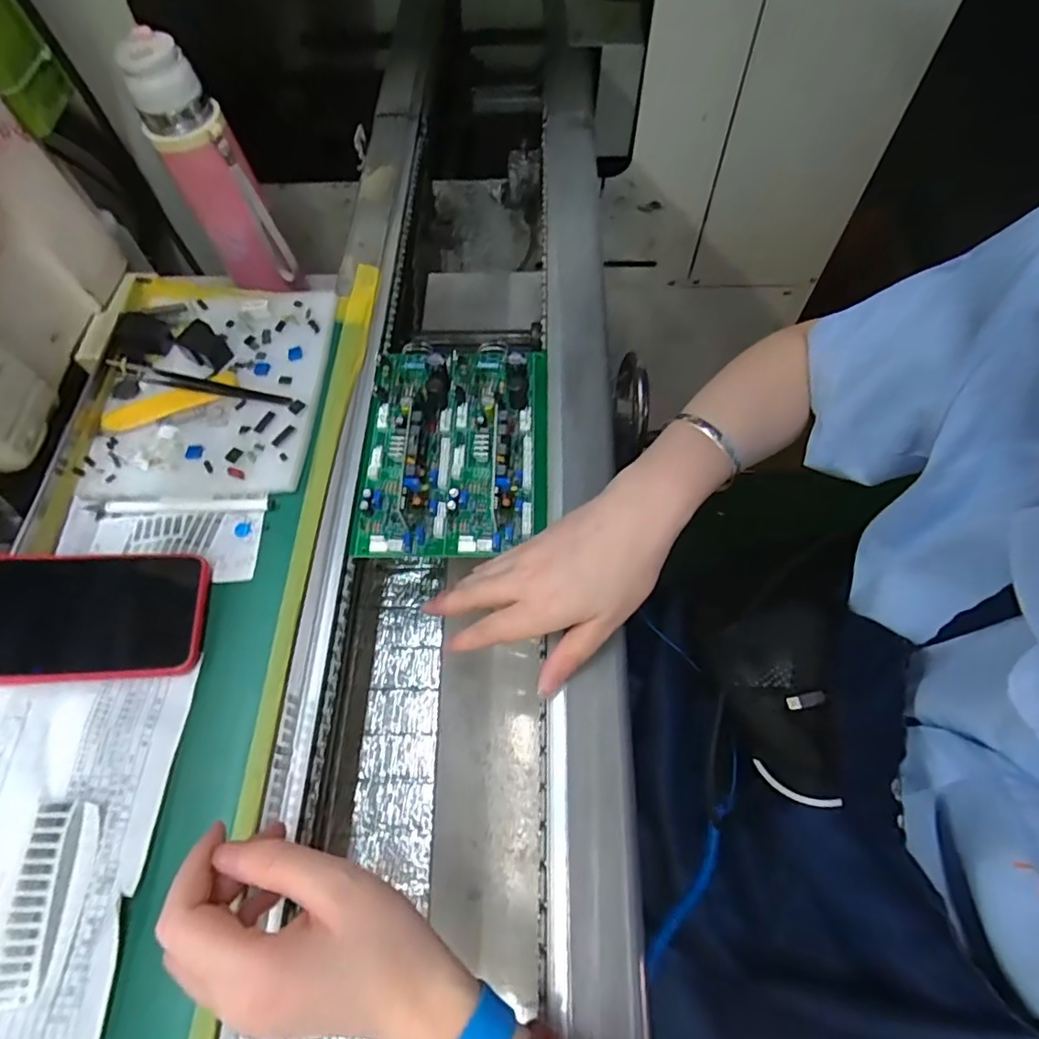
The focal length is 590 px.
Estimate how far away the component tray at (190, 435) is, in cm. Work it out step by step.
Edge pixels: (77, 494), (333, 293)
True size ≈ 24.4 cm
Apparent size = √((333 − 77)² + (494 − 293)²) = 325 px
Depth = focal length × true size / apparent size = 590 × 24.4 / 325 = 44.3 cm
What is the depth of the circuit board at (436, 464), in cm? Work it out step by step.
Edge pixels: (454, 347), (454, 557)
True size ≈ 15.2 cm
Apparent size = 557 − 347 = 210 px
Depth = focal length × true size / apparent size = 590 × 15.2 / 210 = 42.7 cm
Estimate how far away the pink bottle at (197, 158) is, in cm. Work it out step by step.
Edge pixels: (131, 30), (288, 291)
True size ≈ 27.2 cm
Apparent size = √((288 − 131)² + (291 − 30)²) = 305 px
Depth = focal length × true size / apparent size = 590 × 27.2 / 305 = 52.6 cm
